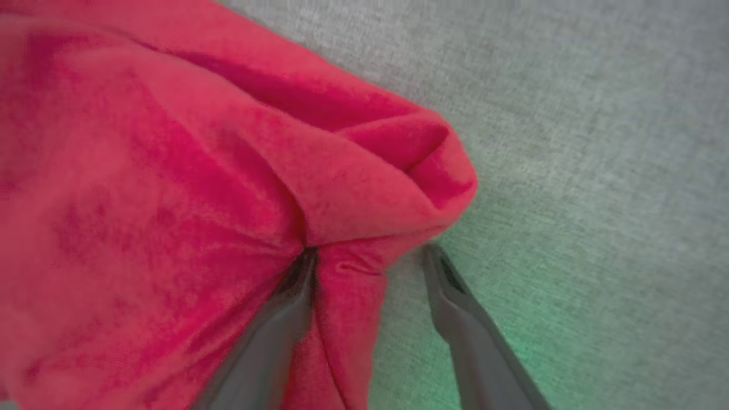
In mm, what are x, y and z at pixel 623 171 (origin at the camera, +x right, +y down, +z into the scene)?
(77, -9, 80)

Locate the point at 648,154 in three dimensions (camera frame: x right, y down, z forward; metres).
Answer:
(0.084, -0.014, 0.079)

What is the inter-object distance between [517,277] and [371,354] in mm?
53

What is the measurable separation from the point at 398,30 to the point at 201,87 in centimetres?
6.1

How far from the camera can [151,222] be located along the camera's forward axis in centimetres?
9.2

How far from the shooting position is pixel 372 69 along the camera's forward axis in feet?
0.276

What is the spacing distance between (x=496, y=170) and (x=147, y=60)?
0.112 metres

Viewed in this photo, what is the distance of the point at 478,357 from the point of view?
62 millimetres

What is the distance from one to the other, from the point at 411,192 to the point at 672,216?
0.080 meters

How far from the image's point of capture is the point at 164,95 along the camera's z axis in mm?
85

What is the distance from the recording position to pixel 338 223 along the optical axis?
82mm

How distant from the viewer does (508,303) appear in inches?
3.42

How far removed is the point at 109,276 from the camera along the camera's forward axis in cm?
9.6

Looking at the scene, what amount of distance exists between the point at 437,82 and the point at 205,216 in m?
0.083

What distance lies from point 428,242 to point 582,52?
7.2 centimetres

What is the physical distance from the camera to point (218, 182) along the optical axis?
87mm

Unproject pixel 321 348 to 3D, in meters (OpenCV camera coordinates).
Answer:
(-0.014, 0.047, 0.091)

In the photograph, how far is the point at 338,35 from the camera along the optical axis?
8.4 cm
